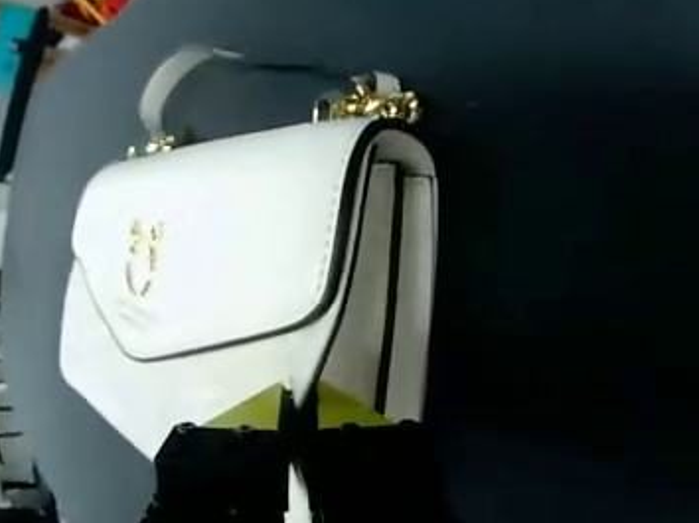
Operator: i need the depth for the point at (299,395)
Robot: The camera is 10.6 centimeters from the point at (299,395).
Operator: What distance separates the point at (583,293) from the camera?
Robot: Close to 11.3 centimeters.
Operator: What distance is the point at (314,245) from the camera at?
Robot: Estimated at 11.2 centimeters.
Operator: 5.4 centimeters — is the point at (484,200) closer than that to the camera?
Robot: no
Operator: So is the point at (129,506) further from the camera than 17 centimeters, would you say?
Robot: yes
